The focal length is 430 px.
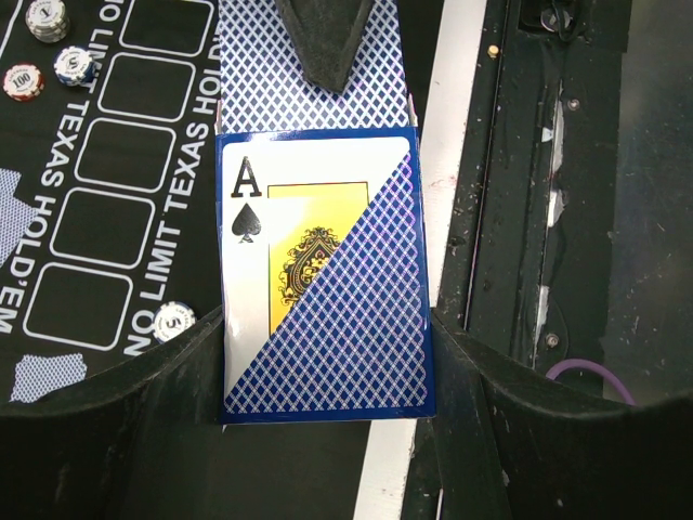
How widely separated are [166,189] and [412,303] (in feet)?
1.21

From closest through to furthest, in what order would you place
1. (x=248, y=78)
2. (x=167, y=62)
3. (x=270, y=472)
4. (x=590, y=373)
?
1. (x=270, y=472)
2. (x=248, y=78)
3. (x=590, y=373)
4. (x=167, y=62)

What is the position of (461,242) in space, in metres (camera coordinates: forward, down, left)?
(0.410, -0.022, -0.109)

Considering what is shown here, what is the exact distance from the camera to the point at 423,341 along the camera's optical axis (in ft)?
0.41

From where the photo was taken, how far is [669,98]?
43.0 cm

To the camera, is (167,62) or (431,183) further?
(167,62)

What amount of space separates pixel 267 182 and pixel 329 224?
2.4 centimetres

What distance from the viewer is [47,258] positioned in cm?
41.1

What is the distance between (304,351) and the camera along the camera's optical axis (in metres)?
0.11

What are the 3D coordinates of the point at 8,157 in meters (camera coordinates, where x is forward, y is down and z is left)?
(0.434, -0.111, 0.353)

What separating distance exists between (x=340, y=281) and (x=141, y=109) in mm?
417

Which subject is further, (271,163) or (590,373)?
(590,373)

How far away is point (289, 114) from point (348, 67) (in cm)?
2.5

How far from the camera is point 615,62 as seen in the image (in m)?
0.44

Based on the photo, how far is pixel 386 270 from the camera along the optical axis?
128mm

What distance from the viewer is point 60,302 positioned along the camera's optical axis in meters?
0.40

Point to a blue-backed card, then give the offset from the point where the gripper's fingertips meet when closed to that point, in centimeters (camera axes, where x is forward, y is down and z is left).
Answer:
(309, 98), offset (-0.8, -7.5, 0.7)

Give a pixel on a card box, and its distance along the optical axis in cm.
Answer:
[325, 271], 12.8 cm

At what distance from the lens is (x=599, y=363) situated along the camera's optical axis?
37.8 cm
